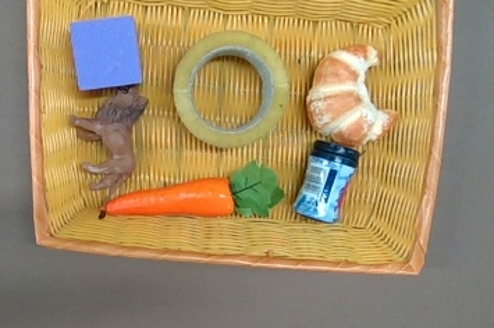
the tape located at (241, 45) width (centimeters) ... 11.0
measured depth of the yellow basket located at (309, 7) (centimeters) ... 52.9
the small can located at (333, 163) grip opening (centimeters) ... 4.3
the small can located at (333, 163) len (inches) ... 3.1
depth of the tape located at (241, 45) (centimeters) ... 51.1
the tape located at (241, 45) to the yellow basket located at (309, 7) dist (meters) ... 0.084
